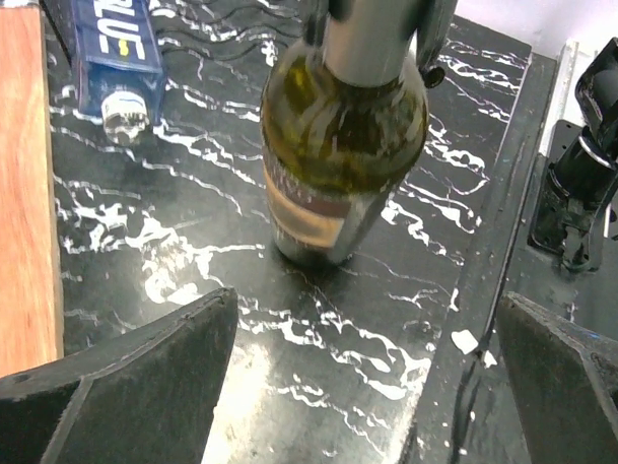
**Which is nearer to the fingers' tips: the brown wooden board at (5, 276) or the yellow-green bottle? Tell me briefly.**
The nearer one: the yellow-green bottle.

